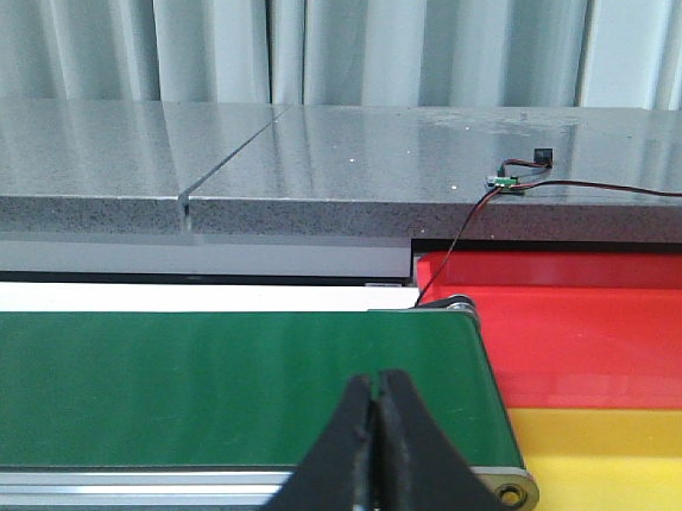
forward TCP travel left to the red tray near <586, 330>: 36.8 cm
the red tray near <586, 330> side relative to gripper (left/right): right
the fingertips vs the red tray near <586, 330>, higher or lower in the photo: lower
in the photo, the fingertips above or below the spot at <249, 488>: above
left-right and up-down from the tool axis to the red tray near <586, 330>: right by 18.1 cm / down by 17.2 cm
